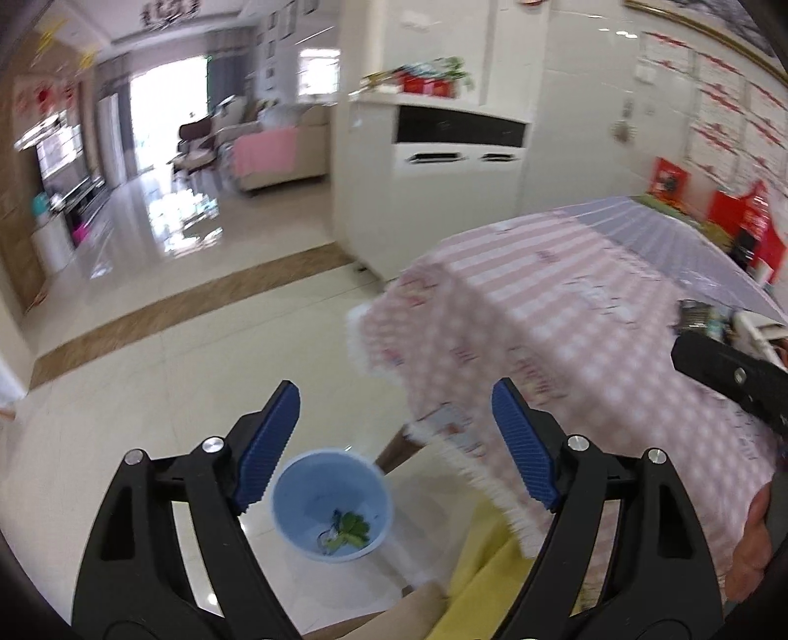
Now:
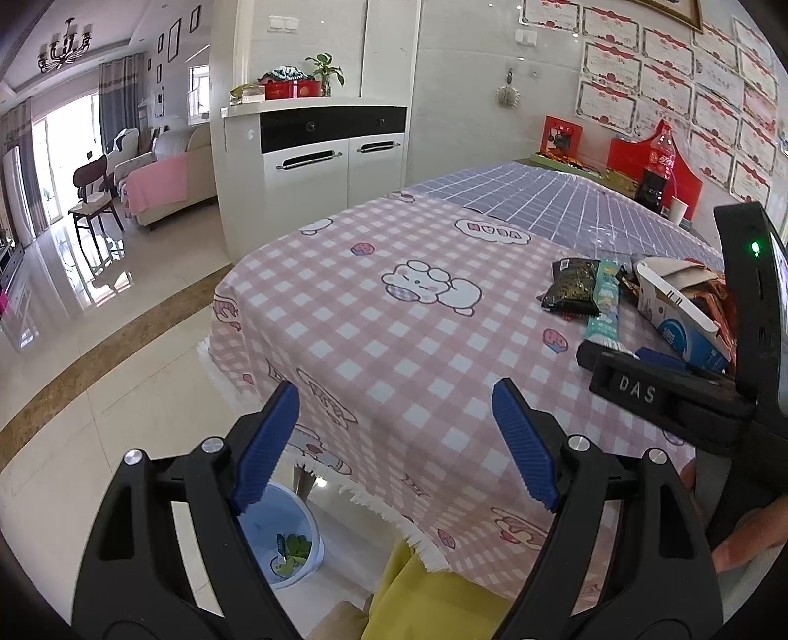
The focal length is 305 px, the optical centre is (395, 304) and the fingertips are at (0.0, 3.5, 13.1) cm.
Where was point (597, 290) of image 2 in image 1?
[708, 330]
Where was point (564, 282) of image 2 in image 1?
[689, 318]
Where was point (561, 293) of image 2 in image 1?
[688, 326]
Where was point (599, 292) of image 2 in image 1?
[708, 331]
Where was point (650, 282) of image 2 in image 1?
[747, 330]
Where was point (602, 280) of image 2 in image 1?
[711, 322]
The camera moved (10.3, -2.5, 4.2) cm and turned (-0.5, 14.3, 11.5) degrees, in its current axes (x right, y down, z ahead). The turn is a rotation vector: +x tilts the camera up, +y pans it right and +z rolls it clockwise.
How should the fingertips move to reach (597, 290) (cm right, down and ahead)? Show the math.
Same point in image 1: (708, 330)
Lens distortion: too large to triangulate
Depth by eye ≈ 24.9 cm
Right of the camera ≈ 19.7 cm
Down from the camera ≈ -1.3 cm
Offset = (right, down, depth) - fingertips = (19.7, -1.3, 24.9) - (0.0, 3.5, 13.1) = (19.7, -4.8, 11.8) cm
Is that point where the fingertips would close? no
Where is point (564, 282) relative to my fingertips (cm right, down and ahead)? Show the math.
Same point in image 1: (689, 318)
Lens distortion: too large to triangulate
Depth by eye ≈ 24.5 cm
Right of the camera ≈ 15.3 cm
Down from the camera ≈ -1.9 cm
Offset = (right, down, depth) - fingertips = (15.3, -1.9, 24.5) - (0.0, 3.5, 13.1) = (15.3, -5.4, 11.4) cm
Is that point where the fingertips would close? no
